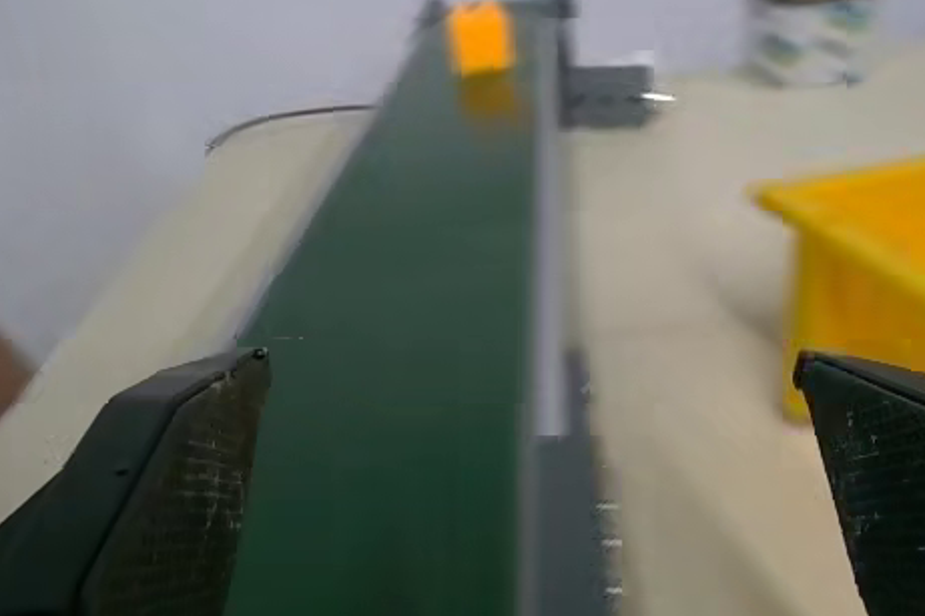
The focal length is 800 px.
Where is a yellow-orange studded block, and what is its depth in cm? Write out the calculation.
Pixel: (482, 37)
Edges: (448, 41), (511, 33)
Size in the image = √((511 − 448)² + (41 − 33)²) = 64 px
Actual size ≈ 3.8 cm
Distance from the camera = focal length × actual size ÷ size in the image = 800 × 3.8 ÷ 64 = 47.5 cm
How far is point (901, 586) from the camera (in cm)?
8.0
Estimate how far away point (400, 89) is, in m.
0.454
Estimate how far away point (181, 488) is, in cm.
7.4
